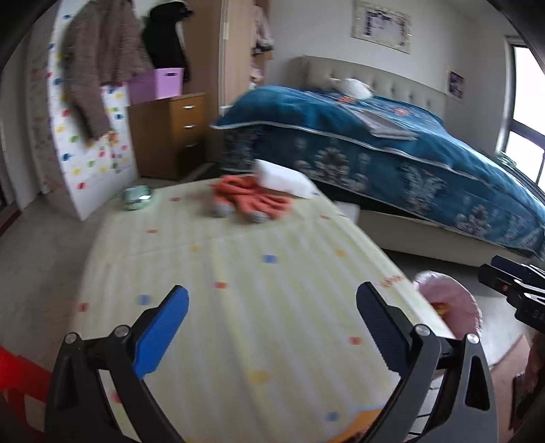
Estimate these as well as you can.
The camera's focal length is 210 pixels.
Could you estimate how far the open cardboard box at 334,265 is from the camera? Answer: Can't see any open cardboard box.
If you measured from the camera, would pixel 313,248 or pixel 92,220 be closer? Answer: Pixel 313,248.
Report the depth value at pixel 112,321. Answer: About 168 millimetres.
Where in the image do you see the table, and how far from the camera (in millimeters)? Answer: 238,273, 243 millimetres
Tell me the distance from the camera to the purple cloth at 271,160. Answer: Not in frame.
